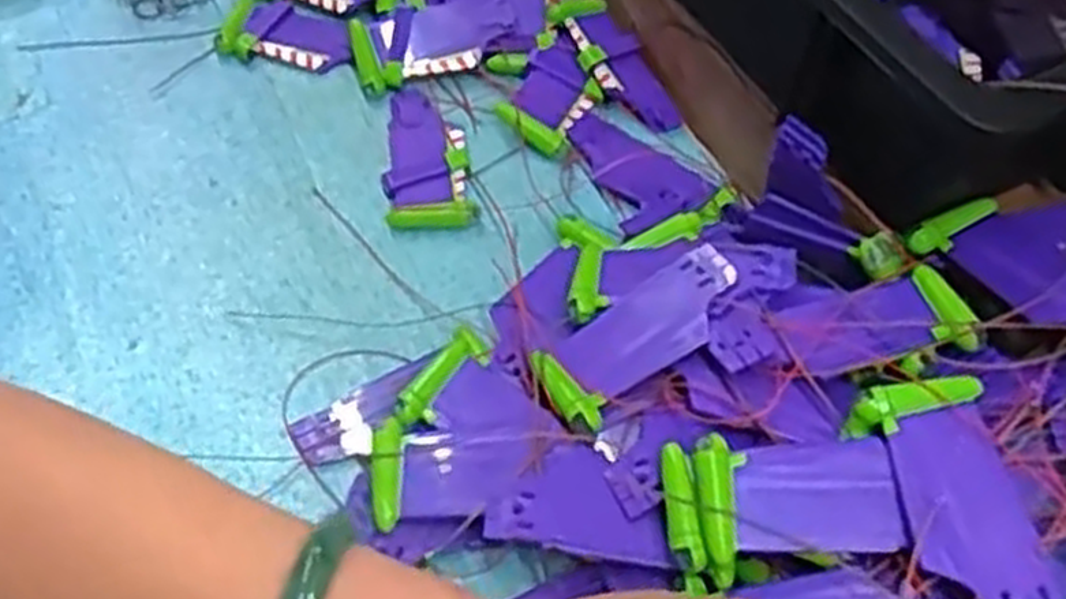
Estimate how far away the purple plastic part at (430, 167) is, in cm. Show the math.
Opposite edges: (412, 87), (434, 230)
Actual size: about 7.3 cm
Size in pixels = sqrt((434 - 412)^2 + (230 - 87)^2) = 145 px
Focal length: about 1090 px
Distance from the camera = focal length * actual size / size in pixels = 1090 * 7.3 / 145 = 54.9 cm
